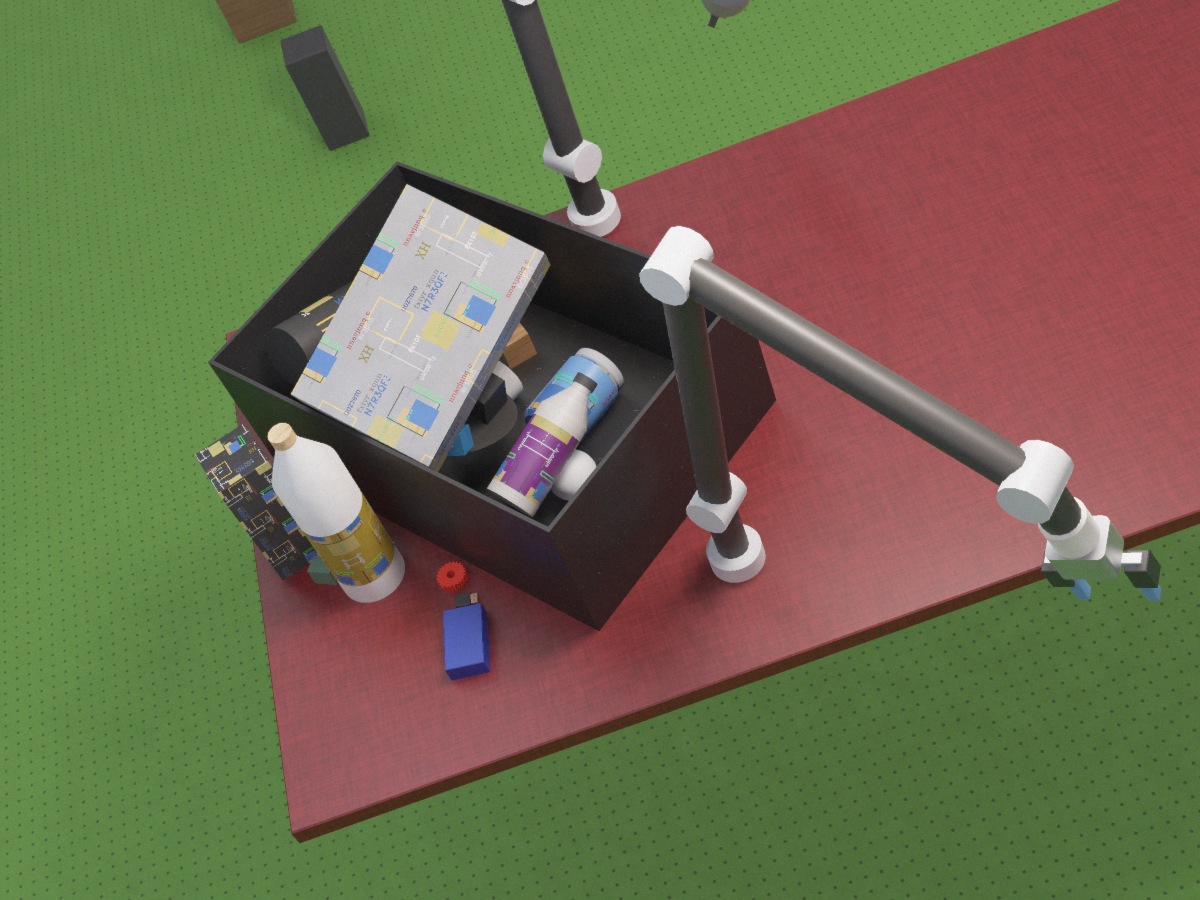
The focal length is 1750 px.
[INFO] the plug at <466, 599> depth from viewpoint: 2.23 metres.
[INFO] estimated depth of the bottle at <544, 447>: 2.19 metres.
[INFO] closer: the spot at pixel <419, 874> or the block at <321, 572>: The block at <321, 572>.
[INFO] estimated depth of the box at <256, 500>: 2.23 metres.
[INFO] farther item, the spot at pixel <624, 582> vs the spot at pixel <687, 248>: The spot at pixel <624, 582>.
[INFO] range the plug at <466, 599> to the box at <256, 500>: 0.30 metres.
